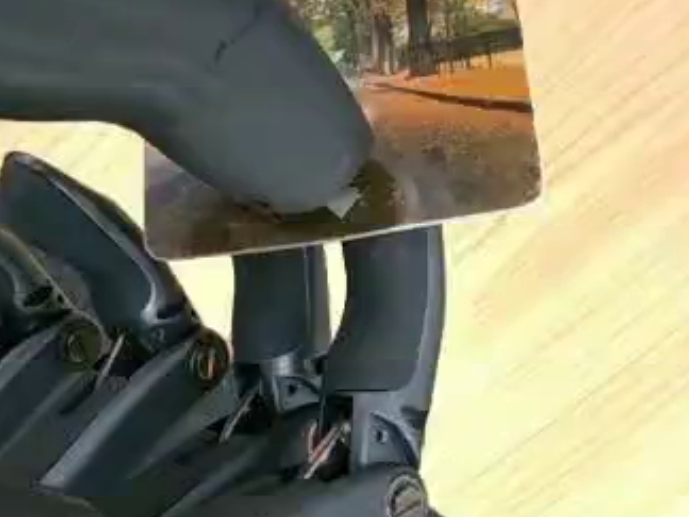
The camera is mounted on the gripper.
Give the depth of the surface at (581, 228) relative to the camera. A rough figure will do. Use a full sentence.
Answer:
Looking through the camera, the surface at (581, 228) is about 13 inches away.
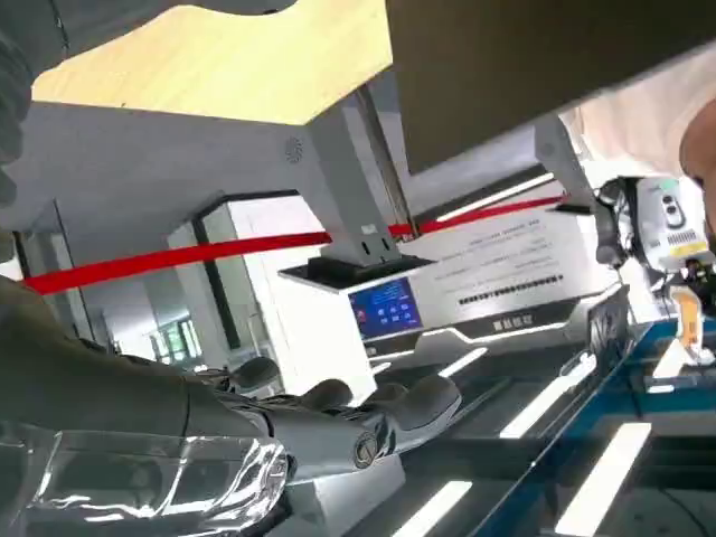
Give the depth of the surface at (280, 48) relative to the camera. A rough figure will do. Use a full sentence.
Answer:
Looking through the camera, the surface at (280, 48) is about 21 inches away.
